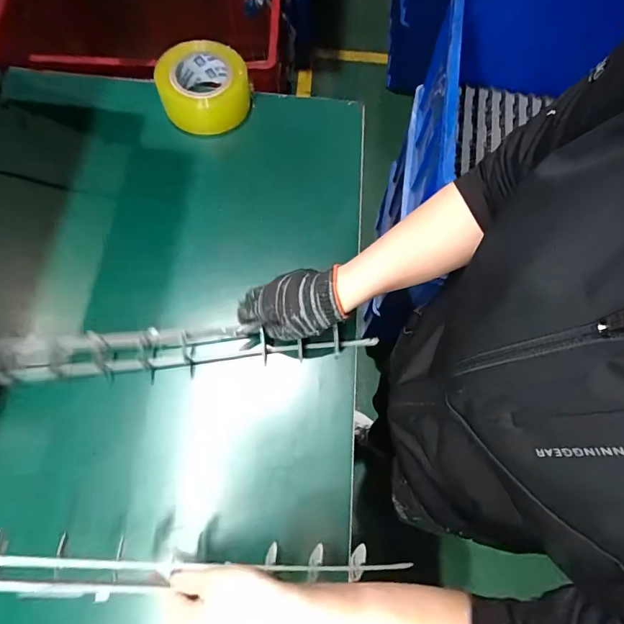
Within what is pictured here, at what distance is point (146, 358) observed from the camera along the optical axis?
495mm

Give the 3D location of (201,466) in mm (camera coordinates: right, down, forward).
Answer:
(-145, 204, 541)

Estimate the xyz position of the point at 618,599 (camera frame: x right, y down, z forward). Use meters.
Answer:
(0.157, 0.147, 0.204)

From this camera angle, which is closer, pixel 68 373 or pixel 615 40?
pixel 68 373

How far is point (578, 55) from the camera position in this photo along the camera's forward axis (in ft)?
3.704

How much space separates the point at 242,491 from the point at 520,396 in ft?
1.129

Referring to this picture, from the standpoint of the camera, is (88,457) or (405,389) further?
(88,457)

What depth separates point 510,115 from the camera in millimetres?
935

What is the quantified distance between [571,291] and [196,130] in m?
0.594

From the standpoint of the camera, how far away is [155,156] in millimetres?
631

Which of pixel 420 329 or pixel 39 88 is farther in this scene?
pixel 39 88

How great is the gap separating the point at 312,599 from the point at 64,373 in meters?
0.364

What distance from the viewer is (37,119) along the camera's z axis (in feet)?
2.100

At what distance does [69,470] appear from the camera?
463 millimetres

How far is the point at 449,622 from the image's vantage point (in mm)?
306

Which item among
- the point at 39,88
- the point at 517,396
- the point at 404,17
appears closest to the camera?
the point at 517,396

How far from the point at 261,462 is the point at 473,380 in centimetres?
29.6

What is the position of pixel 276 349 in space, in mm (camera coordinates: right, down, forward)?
(-45, 48, 518)

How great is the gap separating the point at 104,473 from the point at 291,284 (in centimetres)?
31.0

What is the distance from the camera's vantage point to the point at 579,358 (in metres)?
0.207

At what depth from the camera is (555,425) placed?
0.702 ft

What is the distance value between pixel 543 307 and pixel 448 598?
9.94 inches

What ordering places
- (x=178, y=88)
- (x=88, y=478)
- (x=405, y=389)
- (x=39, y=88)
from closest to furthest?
(x=405, y=389), (x=88, y=478), (x=178, y=88), (x=39, y=88)
